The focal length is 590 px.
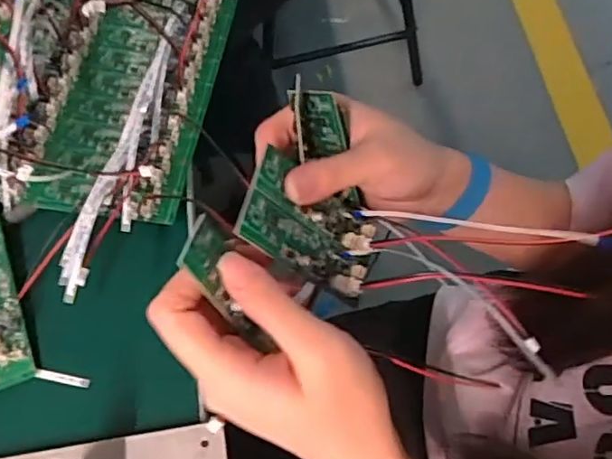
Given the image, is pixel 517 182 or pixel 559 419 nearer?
pixel 559 419

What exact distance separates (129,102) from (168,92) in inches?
1.06

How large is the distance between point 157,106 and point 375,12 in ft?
3.48

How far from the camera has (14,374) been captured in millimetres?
326

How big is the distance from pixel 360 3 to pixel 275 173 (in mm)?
1172

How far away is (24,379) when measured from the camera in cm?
32.6

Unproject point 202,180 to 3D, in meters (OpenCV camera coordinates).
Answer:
(-0.190, -0.090, 1.070)

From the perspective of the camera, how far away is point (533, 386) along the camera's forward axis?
0.32 metres

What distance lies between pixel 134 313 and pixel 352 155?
0.550ft

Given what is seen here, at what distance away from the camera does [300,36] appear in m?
1.32

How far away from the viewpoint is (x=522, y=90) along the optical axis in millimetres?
1886

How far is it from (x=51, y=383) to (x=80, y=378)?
1.6 centimetres

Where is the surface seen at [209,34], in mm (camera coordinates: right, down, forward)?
(-70, -140, 422)

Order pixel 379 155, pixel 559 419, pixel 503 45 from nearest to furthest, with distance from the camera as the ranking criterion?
pixel 379 155 → pixel 559 419 → pixel 503 45

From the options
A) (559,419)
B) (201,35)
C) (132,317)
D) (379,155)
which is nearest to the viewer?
(379,155)

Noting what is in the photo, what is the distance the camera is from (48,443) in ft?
1.04

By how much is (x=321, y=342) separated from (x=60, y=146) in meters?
0.25

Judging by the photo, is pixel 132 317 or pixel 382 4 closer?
pixel 132 317

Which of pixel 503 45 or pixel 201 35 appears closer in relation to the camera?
pixel 201 35

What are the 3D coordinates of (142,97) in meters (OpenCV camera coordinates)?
(-0.101, -0.082, 0.363)

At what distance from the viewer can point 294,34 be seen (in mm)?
1313

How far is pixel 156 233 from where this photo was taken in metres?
0.36

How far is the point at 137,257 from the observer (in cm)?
35.6
